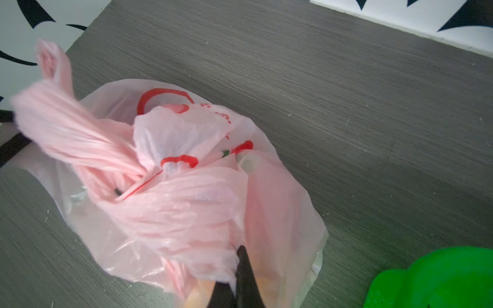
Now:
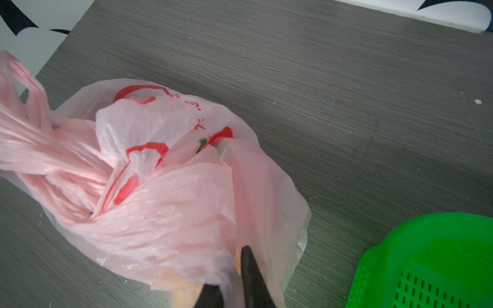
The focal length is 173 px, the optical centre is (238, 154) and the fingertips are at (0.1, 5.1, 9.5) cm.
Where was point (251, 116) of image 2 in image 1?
[265, 127]
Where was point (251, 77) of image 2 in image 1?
[267, 87]
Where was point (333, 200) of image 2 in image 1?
[346, 219]
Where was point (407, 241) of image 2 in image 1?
[433, 274]
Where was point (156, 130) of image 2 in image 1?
[190, 141]
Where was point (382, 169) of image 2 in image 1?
[397, 191]
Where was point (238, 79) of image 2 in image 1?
[254, 89]
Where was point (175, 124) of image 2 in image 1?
[207, 137]
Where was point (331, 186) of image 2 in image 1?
[344, 204]
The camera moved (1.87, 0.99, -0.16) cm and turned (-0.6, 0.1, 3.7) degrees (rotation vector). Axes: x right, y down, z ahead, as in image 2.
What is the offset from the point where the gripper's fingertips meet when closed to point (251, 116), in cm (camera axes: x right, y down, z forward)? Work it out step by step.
In image 1: (265, 127)
Lens distortion: small
With the camera's turn undone = (265, 127) rotated by (0.6, -0.1, -3.7) degrees = (263, 123)
Parallax in x = 263 - 251 = 12 px
Pixels from centre = 263 - 238 = 25 px
Depth = (focal length · move right - pixels from centre · move ahead) / parallax = (173 · 1.87 - 25 · (-0.16)) / 12 = (323.51 - (-4)) / 12 = 327.51 / 12 = 27.3 cm
Right of the camera ≈ 2.0 cm
Down from the camera ≈ -5.6 cm
From the fingertips = (right, down, depth) - fingertips = (2.0, -5.6, 27.3) - (0.1, 5.1, 9.5) = (1.9, -10.7, 17.8) cm
Is that point where the fingertips would close? no
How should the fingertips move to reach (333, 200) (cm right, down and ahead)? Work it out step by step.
In image 1: (346, 219)
Lens distortion: small
With the camera's turn undone = (346, 219) rotated by (0.6, -0.1, -3.7) degrees = (349, 210)
Parallax in x = 349 - 333 = 16 px
Pixels from centre = 349 - 238 = 111 px
Depth = (focal length · move right - pixels from centre · move ahead) / parallax = (173 · 1.87 - 111 · (-0.16)) / 16 = (323.51 - (-17.76)) / 16 = 341.27 / 16 = 21.3 cm
Right of the camera ≈ 11.7 cm
Down from the camera ≈ 5.3 cm
From the fingertips = (right, down, depth) - fingertips = (11.7, 5.3, 21.3) - (0.1, 5.1, 9.5) = (11.6, 0.2, 11.8) cm
Is that point where the fingertips would close? no
